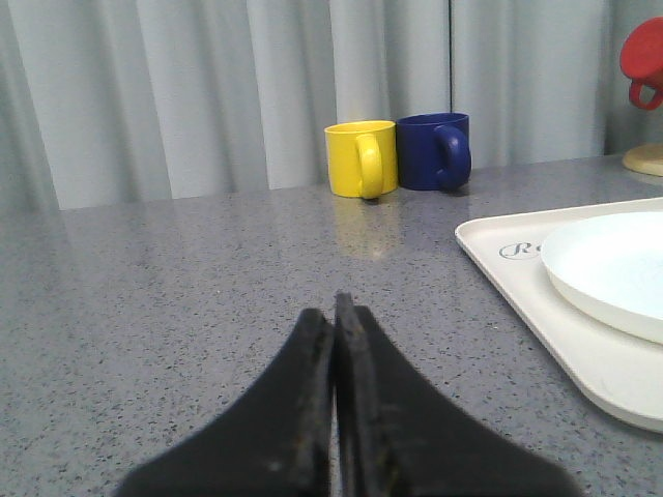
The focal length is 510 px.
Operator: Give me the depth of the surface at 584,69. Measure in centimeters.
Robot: 65.7
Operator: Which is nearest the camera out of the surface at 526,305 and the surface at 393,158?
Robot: surface at 526,305
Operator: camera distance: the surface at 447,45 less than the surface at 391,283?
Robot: no
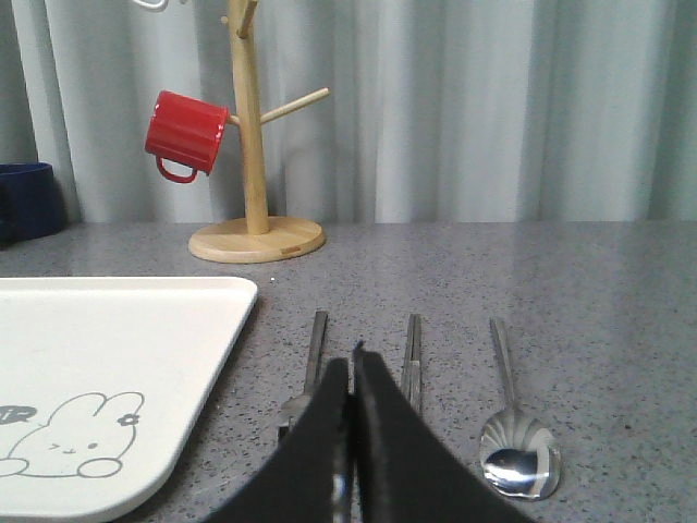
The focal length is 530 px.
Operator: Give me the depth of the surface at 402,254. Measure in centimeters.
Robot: 55.9
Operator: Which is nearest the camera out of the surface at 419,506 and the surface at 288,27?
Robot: surface at 419,506
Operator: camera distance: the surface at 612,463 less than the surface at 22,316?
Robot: yes
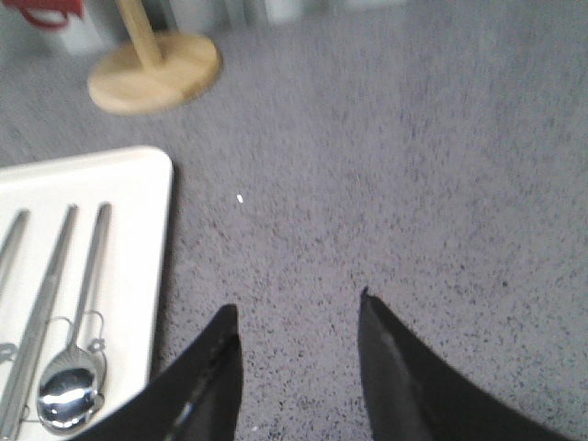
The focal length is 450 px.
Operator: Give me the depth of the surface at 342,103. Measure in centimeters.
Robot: 44.9
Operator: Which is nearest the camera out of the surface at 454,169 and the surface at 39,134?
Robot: surface at 454,169
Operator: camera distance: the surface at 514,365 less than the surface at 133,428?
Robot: no
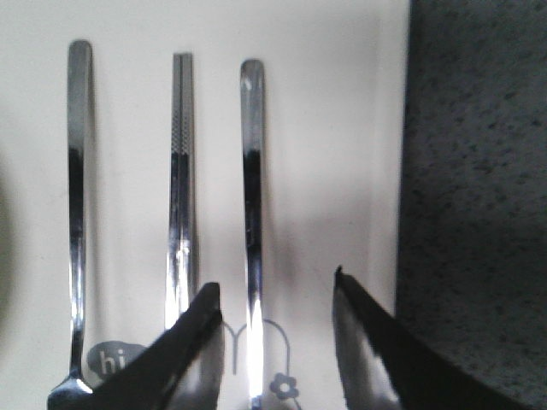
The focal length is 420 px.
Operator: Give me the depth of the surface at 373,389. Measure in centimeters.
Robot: 7.6
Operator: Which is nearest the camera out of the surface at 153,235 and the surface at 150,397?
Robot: surface at 150,397
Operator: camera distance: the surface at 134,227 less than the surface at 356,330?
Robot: no
